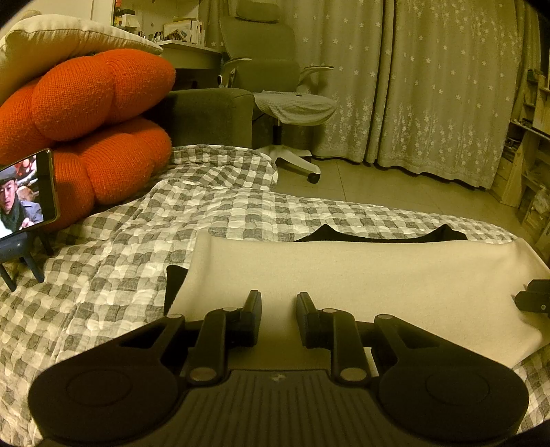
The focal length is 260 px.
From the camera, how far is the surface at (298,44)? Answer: about 1.35 m
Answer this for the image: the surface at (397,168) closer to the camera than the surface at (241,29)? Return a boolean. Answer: false
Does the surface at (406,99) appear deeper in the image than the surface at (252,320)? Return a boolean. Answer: true
